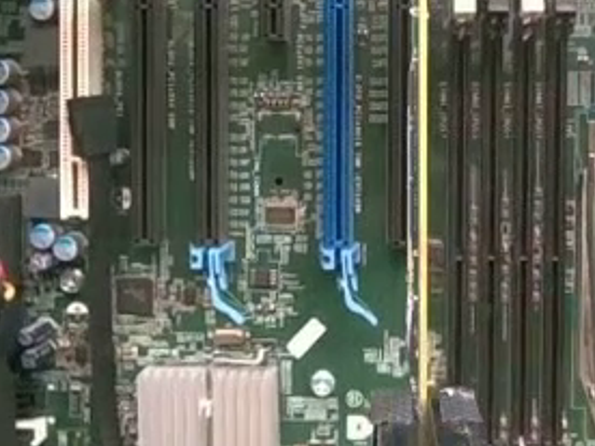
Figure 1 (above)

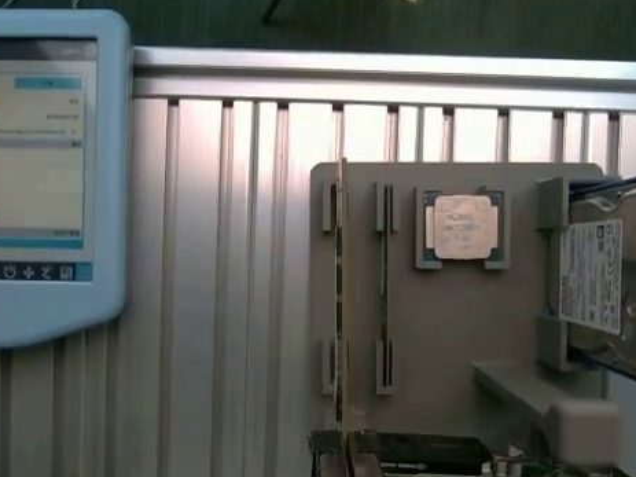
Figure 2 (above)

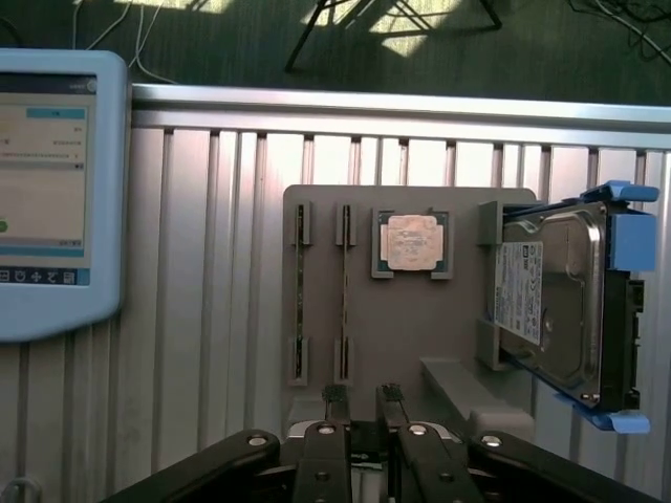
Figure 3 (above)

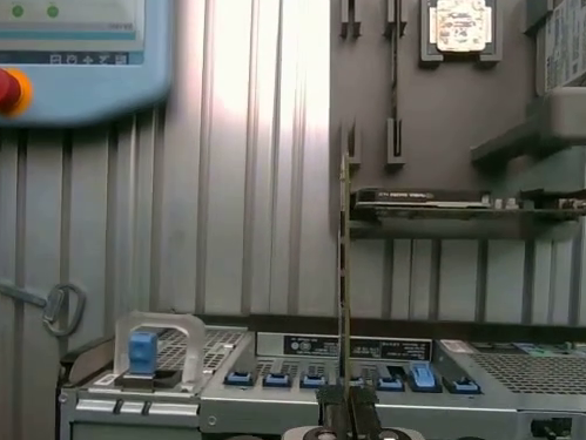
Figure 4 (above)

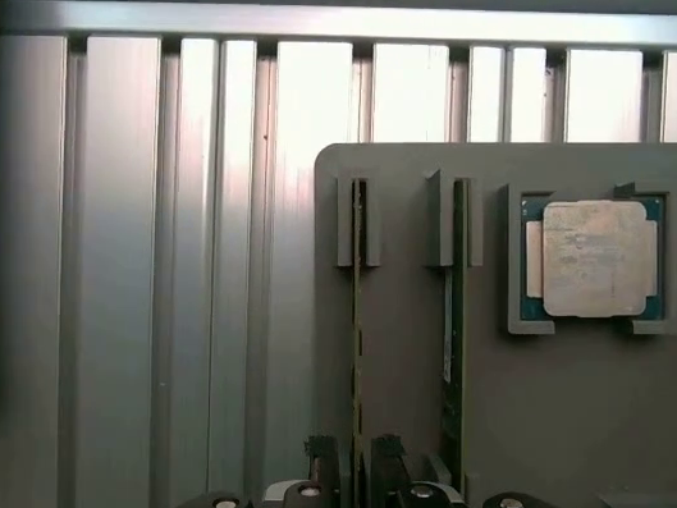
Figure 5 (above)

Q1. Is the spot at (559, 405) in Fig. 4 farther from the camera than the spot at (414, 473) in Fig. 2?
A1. Nope

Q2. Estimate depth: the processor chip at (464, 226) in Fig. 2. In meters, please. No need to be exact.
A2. 0.37

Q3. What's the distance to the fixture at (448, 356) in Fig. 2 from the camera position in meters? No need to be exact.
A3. 0.38

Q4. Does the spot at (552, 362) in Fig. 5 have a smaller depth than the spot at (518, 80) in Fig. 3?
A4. Yep

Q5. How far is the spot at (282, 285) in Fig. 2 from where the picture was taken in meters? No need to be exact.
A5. 0.39

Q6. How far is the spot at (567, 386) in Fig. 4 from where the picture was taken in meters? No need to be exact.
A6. 0.25

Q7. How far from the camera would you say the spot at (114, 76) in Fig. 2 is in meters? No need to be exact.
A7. 0.36

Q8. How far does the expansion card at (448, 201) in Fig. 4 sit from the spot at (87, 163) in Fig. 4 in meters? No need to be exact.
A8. 0.30

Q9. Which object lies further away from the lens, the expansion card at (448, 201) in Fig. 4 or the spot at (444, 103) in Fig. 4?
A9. spot at (444, 103) in Fig. 4

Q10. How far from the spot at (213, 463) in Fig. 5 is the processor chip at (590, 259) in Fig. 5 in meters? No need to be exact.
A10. 0.17

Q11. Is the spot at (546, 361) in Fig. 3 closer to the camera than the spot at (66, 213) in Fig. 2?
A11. Yep

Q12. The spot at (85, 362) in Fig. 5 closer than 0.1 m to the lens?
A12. Nope

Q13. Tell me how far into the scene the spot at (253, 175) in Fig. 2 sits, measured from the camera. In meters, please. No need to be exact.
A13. 0.40

